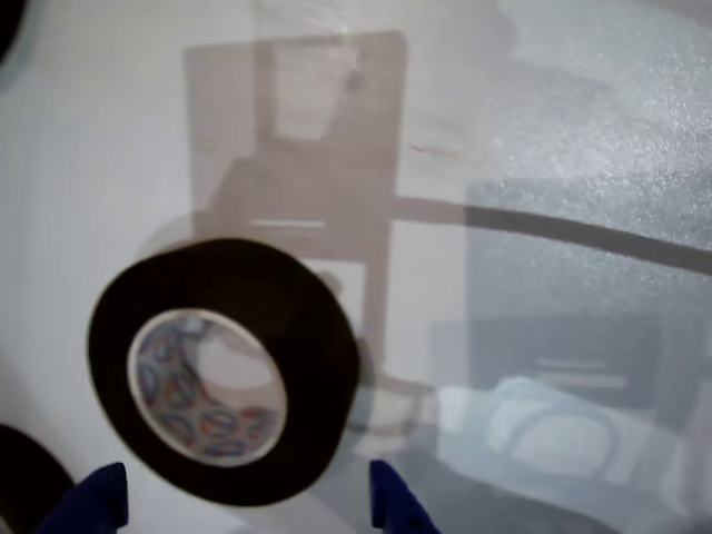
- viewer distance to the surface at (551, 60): 8cm
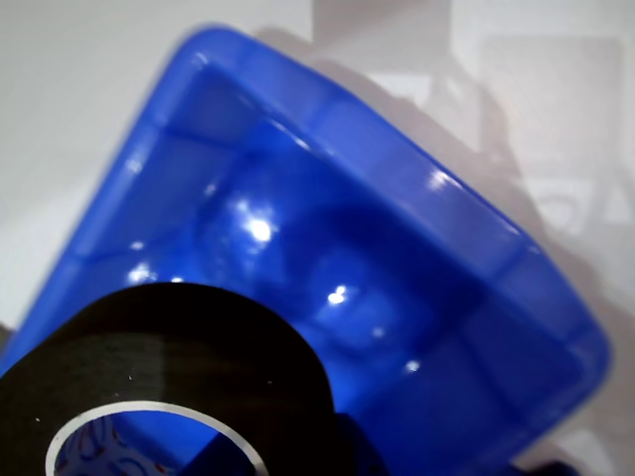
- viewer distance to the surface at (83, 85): 15cm
